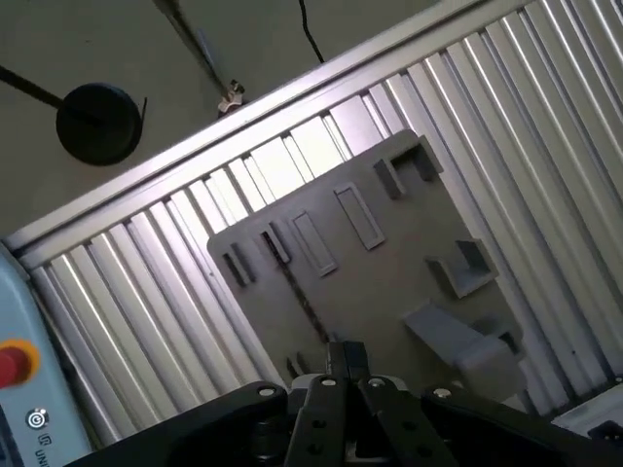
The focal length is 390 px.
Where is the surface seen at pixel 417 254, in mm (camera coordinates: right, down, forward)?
(91, 15, 335)

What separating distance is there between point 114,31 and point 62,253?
1083 mm

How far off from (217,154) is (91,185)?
999mm

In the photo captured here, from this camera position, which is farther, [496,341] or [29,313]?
[29,313]

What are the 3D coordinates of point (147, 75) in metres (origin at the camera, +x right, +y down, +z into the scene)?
(-0.491, -0.484, 1.137)

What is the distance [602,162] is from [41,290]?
1.681 feet

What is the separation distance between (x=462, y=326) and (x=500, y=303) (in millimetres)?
112

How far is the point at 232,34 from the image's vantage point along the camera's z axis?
3.735 ft

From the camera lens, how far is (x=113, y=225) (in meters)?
0.34

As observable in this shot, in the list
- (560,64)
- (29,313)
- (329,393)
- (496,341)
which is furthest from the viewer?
(560,64)

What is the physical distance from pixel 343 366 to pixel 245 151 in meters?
0.24

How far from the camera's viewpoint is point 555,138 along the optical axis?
343mm

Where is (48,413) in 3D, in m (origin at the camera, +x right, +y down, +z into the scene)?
(-0.211, 0.141, 0.303)

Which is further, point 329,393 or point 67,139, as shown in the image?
point 67,139

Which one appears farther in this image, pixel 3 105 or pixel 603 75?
pixel 3 105

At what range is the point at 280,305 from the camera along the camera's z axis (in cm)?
33.2

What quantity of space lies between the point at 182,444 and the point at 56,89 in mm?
1378

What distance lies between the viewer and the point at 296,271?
0.33 metres

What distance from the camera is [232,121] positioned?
33.5cm

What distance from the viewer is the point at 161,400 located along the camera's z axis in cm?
33.9

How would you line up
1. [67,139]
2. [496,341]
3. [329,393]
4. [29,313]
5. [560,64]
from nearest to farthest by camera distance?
1. [329,393]
2. [496,341]
3. [29,313]
4. [560,64]
5. [67,139]

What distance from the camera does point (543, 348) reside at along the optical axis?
34.9cm

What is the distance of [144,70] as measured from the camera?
1137mm
